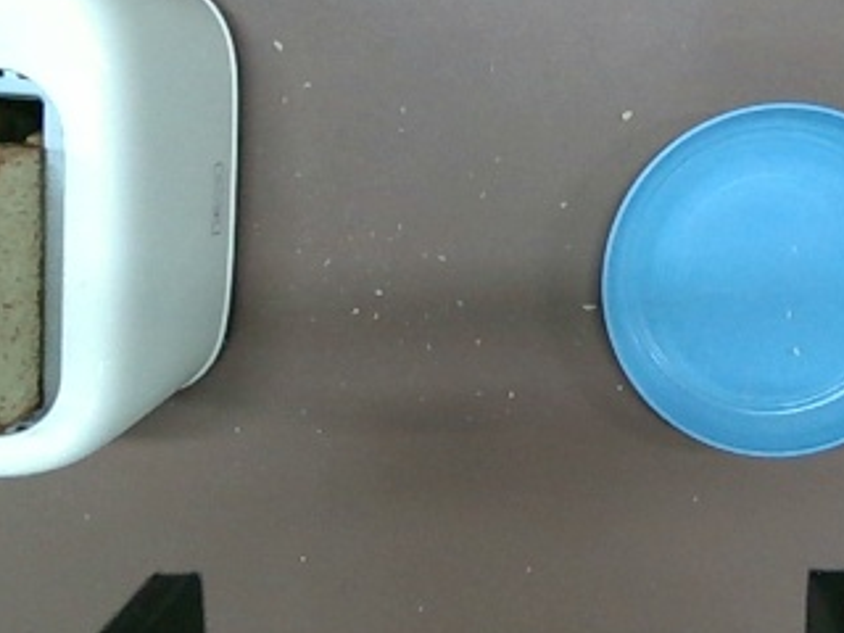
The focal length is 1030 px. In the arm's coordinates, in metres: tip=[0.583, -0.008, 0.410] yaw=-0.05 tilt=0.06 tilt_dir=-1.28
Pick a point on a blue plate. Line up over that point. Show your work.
Blue plate: at (779, 286)
Going straight down, the gripper lands at: (542, 212)
Error right in the image ≈ 0.134 m
Error up in the image ≈ -0.044 m
Image right, in the arm's axes = (cos(yaw), sin(yaw)) = (cos(-0.05), sin(-0.05)) = (0.999, -0.050)
Image up, in the arm's axes = (-sin(yaw), cos(yaw)) = (0.050, 0.999)
Move = error right × image right + error up × image up = 0.134 × (0.999, -0.050) + (-0.044) × (0.050, 0.999) = (0.132, -0.051) m
Target = tip + move = (0.583, -0.008) + (0.132, -0.051) = (0.715, -0.059) m
Distance to move = √(0.132² + (-0.051)²) = 0.142 m
Lined up already (within 0.02 m)? 0.142 ≥ 0.02, so no
